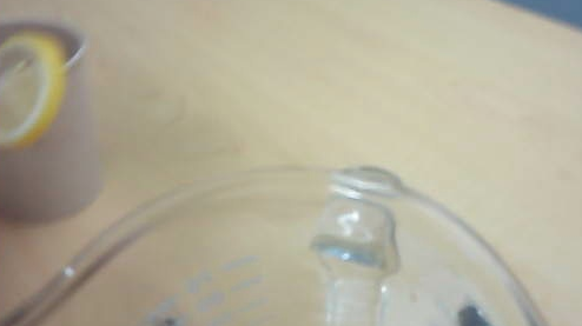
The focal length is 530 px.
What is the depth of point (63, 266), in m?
0.268
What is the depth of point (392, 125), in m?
0.390
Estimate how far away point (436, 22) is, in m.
0.545
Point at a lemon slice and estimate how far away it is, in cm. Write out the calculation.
Pixel: (26, 65)
Edges: (27, 32), (27, 145)
Apparent span = 145 − 32 = 113 px
Physical span ≈ 5.1 cm
Depth = focal length × physical span / apparent span = 530 × 5.1 / 113 = 23.9 cm
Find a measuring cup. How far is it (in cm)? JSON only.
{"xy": [233, 250], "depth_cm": 28.4}
